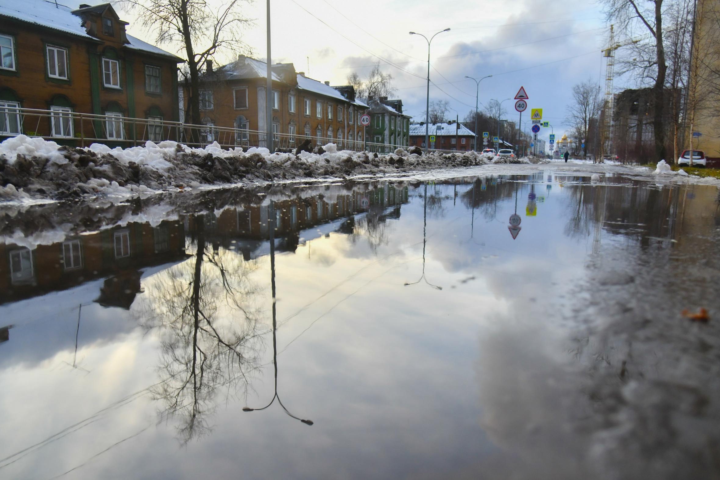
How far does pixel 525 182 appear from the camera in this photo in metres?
18.6

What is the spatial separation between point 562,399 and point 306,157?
19.0 m

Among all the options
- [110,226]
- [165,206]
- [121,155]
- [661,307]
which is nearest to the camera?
[661,307]

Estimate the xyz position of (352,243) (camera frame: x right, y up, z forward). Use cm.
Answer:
(-9, -4, 613)

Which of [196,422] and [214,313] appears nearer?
[196,422]

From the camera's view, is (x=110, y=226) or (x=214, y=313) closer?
(x=214, y=313)

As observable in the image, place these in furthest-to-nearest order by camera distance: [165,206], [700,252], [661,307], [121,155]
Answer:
[121,155] > [165,206] > [700,252] > [661,307]

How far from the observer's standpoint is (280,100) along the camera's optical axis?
51.5m

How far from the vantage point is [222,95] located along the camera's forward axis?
5063 centimetres

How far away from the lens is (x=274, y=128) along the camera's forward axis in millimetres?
50281

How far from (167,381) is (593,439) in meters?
1.98

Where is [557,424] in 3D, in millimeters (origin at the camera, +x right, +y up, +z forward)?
(805, -752, 2018)

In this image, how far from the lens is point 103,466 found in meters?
1.89

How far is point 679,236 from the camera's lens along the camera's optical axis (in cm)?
622

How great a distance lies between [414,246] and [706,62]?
34.8 metres

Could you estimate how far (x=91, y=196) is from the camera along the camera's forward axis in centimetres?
1043

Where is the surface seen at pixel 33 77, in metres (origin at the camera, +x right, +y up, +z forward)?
(-18.76, 9.31, 29.02)

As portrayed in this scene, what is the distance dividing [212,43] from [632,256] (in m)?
36.8

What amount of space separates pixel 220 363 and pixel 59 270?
272 cm

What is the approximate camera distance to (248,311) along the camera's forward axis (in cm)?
356

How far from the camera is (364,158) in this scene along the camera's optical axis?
2374 centimetres

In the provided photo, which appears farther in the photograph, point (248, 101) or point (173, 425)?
point (248, 101)

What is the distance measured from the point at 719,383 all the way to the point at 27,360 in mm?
3512
